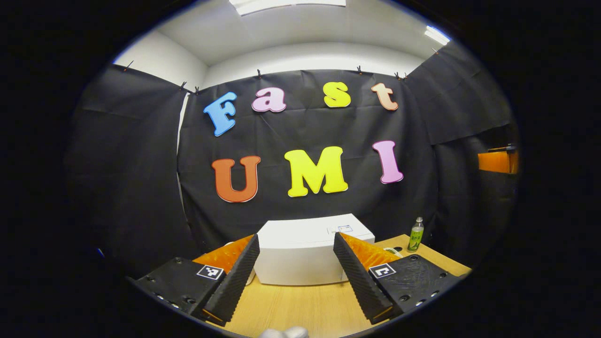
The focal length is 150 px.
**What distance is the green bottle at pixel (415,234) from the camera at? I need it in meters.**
0.427 meters

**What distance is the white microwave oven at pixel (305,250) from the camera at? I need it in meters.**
0.364 meters

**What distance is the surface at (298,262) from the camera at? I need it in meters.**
0.366 meters

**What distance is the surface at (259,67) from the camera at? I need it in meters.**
0.944 meters

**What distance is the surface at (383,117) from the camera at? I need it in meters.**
0.815 meters

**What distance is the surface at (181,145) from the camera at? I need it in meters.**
0.753 meters

